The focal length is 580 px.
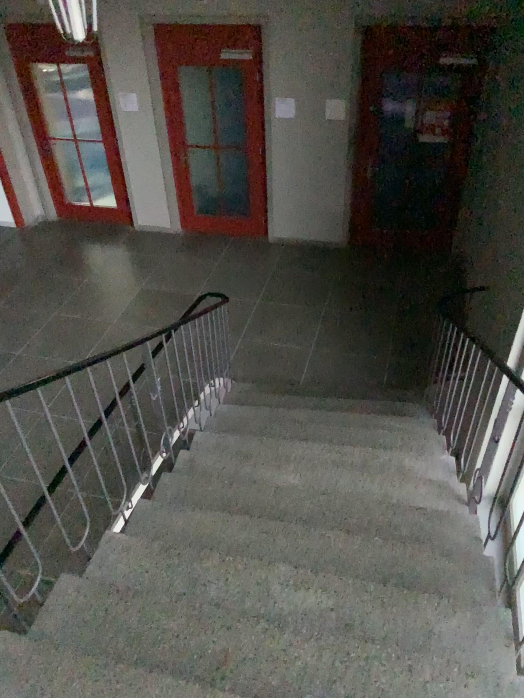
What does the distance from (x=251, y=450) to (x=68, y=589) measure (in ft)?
5.27

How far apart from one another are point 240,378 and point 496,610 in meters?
2.97

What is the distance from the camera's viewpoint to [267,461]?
3.38 m

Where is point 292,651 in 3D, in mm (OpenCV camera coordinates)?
(101, 1003, 1867)

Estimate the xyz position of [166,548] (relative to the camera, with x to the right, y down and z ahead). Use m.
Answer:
(-0.39, 0.86, 2.41)

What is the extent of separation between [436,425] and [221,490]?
183 centimetres

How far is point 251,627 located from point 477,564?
41.7 inches

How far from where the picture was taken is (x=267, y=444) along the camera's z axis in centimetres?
364

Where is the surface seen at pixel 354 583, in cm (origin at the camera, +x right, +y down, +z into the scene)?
(36, 94, 224)

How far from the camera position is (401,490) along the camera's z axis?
10.1ft

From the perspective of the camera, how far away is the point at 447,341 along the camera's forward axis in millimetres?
4266

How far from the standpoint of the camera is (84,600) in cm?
202

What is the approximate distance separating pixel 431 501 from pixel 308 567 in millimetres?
941

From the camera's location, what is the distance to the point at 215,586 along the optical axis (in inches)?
86.1

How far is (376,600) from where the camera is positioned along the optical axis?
2152mm

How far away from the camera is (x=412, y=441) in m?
3.79

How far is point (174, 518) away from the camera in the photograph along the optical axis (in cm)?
266
